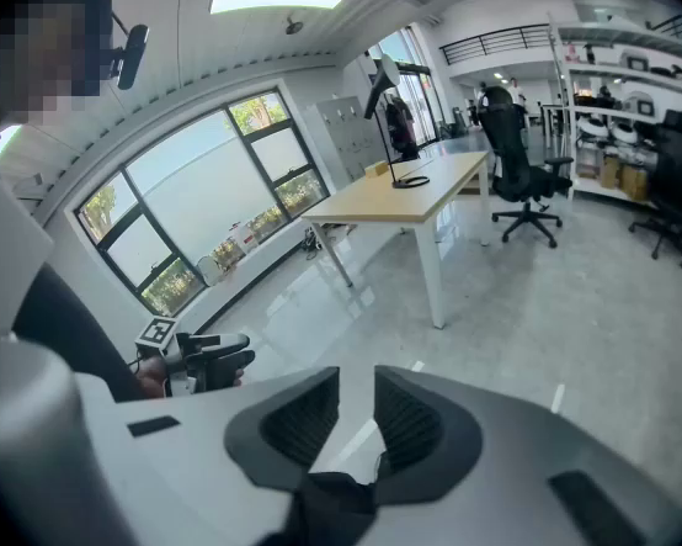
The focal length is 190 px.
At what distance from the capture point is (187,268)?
230.4 cm

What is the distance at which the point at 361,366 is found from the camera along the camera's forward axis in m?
1.029

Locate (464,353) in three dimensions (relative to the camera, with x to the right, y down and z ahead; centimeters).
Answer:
(63.3, 41.7, 79.2)

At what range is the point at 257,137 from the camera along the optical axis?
2428 mm

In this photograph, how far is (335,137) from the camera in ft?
7.810

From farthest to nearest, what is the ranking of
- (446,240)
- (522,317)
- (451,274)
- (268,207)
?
(268,207), (446,240), (451,274), (522,317)

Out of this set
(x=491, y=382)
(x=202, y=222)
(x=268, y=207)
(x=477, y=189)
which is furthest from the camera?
(x=268, y=207)

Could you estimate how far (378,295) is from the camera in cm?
141.4

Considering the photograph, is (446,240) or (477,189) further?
(477,189)

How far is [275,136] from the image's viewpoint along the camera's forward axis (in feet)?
8.435

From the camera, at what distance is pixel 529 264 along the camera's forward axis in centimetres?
91.8

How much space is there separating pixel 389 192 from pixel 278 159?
2670 millimetres

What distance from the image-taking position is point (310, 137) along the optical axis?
8.594ft

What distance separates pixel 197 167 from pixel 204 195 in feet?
1.399

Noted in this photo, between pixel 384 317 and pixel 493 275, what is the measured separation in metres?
0.813

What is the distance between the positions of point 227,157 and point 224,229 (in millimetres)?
1084

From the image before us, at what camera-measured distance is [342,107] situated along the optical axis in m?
2.301

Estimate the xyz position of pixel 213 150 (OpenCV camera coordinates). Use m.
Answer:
(-1.872, -1.750, 2.159)

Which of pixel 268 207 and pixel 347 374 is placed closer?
pixel 347 374

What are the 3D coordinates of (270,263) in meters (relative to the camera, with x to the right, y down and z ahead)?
(-1.069, -0.149, 2.734)

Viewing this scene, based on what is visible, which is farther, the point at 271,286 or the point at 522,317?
the point at 271,286

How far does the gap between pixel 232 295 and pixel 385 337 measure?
2310 mm

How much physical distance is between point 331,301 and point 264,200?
215.8 cm
